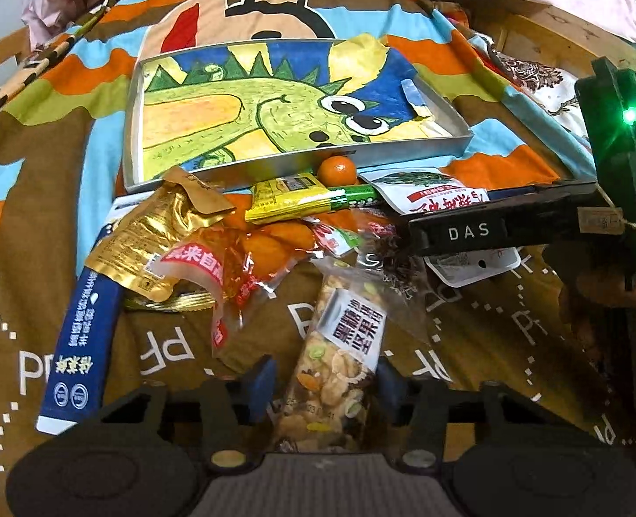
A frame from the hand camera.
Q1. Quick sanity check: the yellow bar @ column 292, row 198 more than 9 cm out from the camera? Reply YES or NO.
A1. YES

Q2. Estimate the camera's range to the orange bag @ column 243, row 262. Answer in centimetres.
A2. Roughly 17.5 cm.

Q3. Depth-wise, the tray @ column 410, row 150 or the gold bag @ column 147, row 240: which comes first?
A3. The gold bag.

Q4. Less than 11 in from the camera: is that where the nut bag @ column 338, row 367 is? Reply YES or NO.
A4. YES

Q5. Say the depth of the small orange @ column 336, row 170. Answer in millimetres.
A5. Somewhere near 266 mm.

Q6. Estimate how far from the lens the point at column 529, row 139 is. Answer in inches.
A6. About 13.9 in from the camera.

